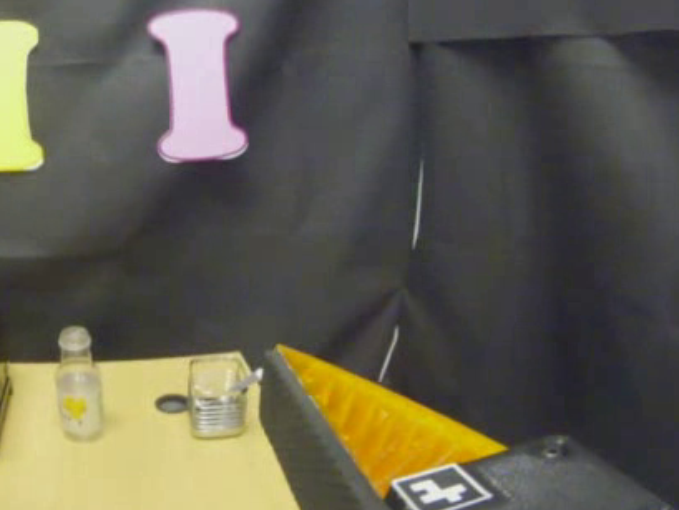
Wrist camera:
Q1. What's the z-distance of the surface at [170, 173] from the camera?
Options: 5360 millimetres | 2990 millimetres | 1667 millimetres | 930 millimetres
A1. 930 millimetres

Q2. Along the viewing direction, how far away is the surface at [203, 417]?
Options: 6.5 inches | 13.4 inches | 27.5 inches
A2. 27.5 inches

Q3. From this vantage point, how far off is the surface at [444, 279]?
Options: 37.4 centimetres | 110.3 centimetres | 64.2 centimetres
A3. 110.3 centimetres

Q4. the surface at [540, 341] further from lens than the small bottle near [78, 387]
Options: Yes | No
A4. Yes

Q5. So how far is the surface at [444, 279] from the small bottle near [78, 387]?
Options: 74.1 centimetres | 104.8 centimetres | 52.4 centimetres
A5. 74.1 centimetres

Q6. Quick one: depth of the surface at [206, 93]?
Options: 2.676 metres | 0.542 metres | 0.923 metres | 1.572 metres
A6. 0.923 metres

